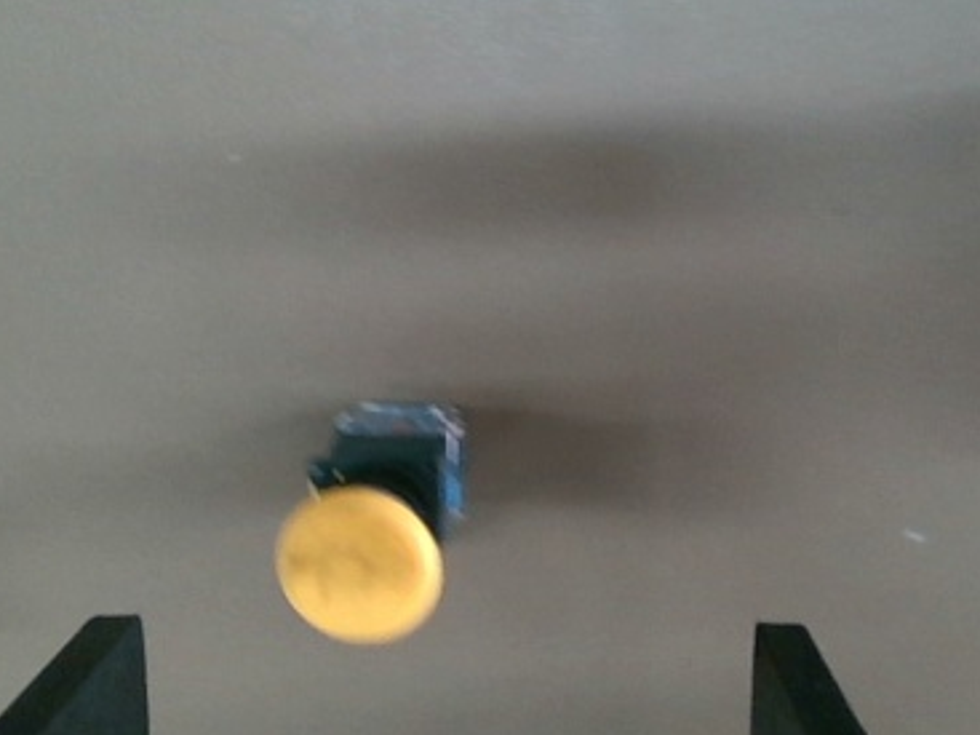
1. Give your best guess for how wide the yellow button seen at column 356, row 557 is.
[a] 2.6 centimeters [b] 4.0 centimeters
b
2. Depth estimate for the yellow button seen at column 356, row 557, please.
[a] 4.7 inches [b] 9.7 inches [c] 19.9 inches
b
